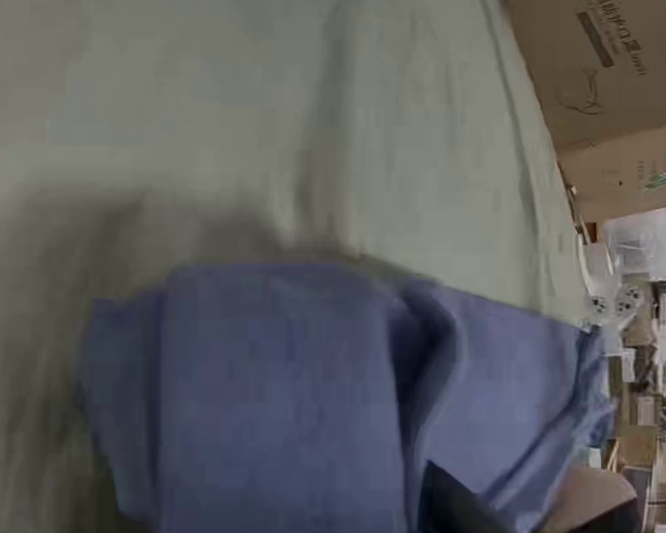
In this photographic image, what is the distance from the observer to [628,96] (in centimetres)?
64.2

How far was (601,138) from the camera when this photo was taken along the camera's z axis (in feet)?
2.268

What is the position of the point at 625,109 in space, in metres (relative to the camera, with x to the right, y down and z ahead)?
(0.670, -0.371, 0.647)

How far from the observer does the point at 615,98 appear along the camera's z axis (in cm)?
66.8

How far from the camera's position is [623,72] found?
0.652m

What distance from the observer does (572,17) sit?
76.3cm

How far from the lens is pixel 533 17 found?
2.817 ft

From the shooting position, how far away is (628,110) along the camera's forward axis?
0.642 m

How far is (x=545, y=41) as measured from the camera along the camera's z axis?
0.824 m

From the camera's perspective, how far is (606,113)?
2.247 feet
